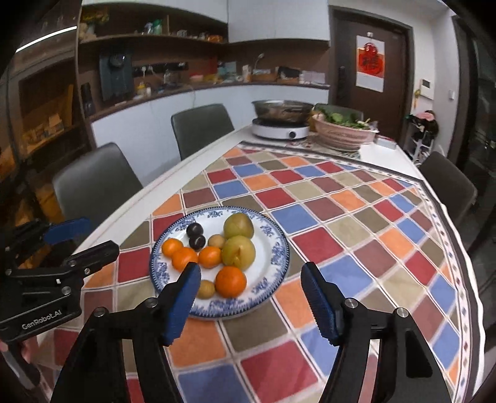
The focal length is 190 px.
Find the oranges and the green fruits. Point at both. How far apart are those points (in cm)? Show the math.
Oranges: pixel (231, 281), depth ~ 22.1 cm
Green fruits: pixel (239, 239), depth ~ 25.5 cm
Difference in the image plane ~ 4.9 cm
Depth difference = 25.5 - 22.1 = 3.4 cm
Straight-line distance = sqrt(difference in the image plane**2 + depth difference**2) = sqrt(4.9**2 + 3.4**2) = 6.0 cm
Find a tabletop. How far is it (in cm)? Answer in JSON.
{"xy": [130, 217], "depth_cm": 37.6}
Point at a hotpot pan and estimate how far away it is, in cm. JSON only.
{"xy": [282, 110], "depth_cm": 63.0}
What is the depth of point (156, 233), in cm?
33.7
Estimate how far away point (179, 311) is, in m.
0.078
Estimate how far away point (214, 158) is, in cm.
59.8
